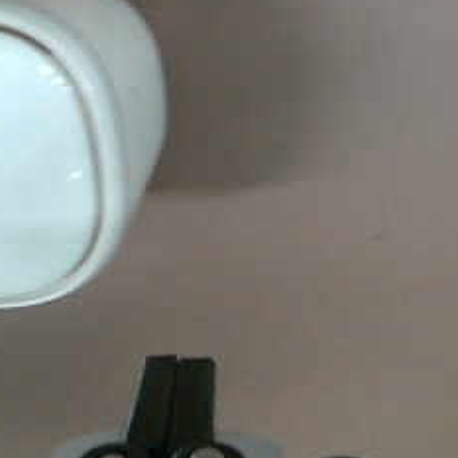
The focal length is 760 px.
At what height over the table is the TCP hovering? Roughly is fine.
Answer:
The tips are 274 millimetres up.
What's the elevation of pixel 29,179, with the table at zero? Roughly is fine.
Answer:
It's 135 millimetres up.
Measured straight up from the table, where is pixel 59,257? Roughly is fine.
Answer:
It's 131 millimetres up.
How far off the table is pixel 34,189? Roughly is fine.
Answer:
It's 134 millimetres up.
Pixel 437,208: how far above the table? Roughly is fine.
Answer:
It's 0 millimetres up.
